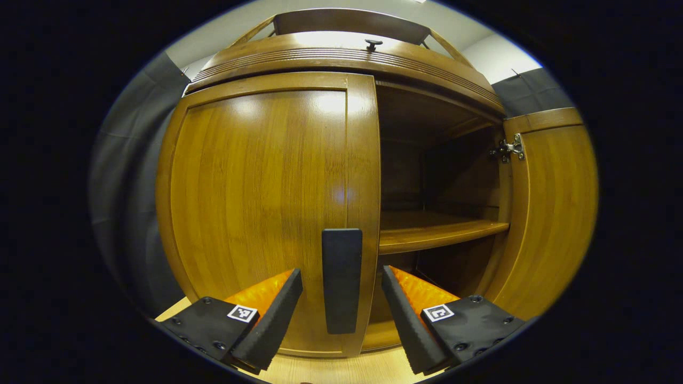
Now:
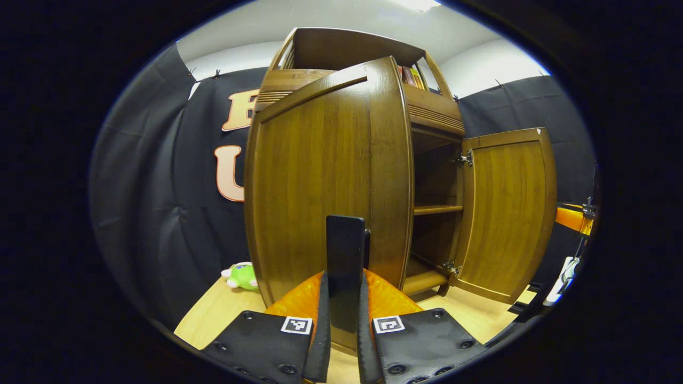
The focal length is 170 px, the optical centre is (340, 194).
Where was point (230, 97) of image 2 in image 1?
hidden
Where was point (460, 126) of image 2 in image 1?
[497, 101]
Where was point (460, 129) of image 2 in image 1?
[499, 106]
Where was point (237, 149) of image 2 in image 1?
hidden
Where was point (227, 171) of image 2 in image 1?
hidden
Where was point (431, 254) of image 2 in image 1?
[453, 285]
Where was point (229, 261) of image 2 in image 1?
hidden
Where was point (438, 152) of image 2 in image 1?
[469, 140]
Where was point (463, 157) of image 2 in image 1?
[509, 145]
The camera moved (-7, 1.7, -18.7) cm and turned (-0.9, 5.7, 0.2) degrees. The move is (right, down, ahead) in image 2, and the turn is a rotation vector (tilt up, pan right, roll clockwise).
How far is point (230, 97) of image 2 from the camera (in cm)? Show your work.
Match in image 1: hidden, so can't triangulate
Depth by eye: about 68.3 cm
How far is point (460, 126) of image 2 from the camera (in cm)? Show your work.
Match in image 1: (497, 101)
Lens distortion: too large to triangulate
Depth by eye: about 38.0 cm
